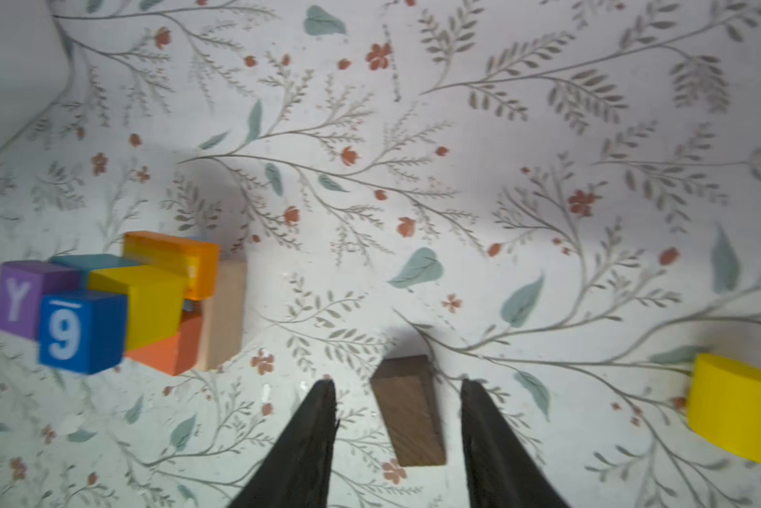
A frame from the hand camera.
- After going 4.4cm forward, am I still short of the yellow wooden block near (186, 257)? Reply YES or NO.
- YES
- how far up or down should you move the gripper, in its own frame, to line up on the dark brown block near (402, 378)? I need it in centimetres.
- The up/down offset of the dark brown block near (402, 378) from the tool axis, in the gripper's frame, is 5.8cm down.
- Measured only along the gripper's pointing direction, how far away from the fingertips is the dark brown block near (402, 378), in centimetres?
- Roughly 5.2cm ahead of the tips.
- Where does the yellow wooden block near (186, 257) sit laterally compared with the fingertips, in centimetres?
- 11.6cm left to line up with the yellow wooden block near (186, 257).
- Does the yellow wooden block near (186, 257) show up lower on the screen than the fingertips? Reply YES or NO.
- NO.
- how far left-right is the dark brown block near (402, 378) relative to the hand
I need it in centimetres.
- Should be 0.4cm right.
